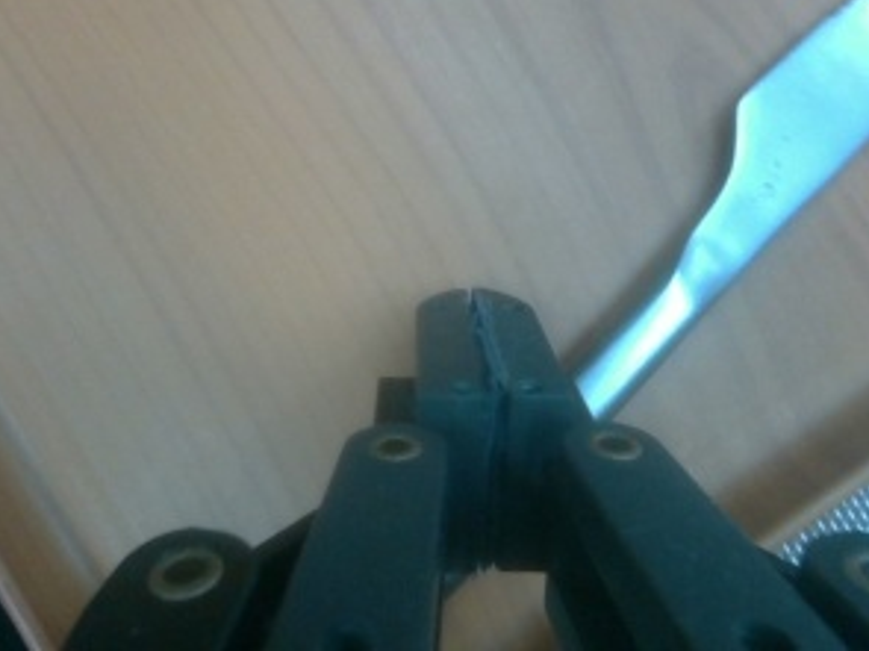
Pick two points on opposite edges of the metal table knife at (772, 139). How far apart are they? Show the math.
Actual size ≈ 2.2 cm
Opposite edges: (737, 107), (821, 185)
Apparent size = √((821 - 737)² + (185 - 107)²) = 115 px
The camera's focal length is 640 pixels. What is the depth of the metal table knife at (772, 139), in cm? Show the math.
Depth = focal length · actual size / apparent size = 640 · 2.2 / 115 = 12.2 cm
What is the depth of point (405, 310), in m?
0.117
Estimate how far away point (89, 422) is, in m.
0.115
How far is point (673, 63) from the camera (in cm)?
12.1
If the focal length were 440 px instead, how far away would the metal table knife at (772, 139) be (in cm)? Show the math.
Depth = focal length · actual size / apparent size = 440 · 2.2 / 115 = 8.4 cm
